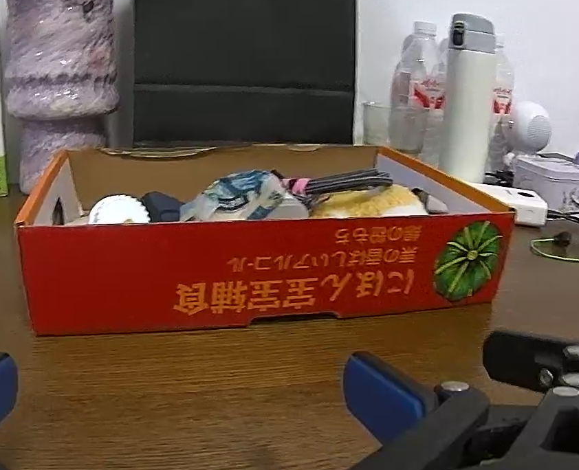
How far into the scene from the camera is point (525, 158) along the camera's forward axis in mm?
633

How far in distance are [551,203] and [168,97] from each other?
18.88 inches

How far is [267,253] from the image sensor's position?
291mm

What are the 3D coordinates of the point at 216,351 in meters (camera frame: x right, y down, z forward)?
(-0.040, 0.066, 0.283)

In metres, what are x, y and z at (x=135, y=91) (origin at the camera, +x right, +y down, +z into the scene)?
(-0.162, -0.156, 0.520)

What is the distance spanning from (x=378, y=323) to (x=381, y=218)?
0.071m

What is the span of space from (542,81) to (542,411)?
84.9 cm

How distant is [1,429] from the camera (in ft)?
0.647

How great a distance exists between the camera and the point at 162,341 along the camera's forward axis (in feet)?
0.940

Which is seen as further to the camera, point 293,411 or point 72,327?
point 72,327

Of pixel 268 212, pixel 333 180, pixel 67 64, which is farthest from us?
pixel 67 64

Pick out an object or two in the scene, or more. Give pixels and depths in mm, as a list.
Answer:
- wooden table (173, 402): 237 mm

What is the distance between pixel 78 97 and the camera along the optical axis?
0.494 metres

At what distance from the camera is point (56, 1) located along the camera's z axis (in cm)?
45.0

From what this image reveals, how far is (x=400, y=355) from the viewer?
0.295 meters

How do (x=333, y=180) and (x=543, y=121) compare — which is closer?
(x=333, y=180)

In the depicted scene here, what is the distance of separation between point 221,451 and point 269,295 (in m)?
0.113

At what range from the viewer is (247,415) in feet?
0.766
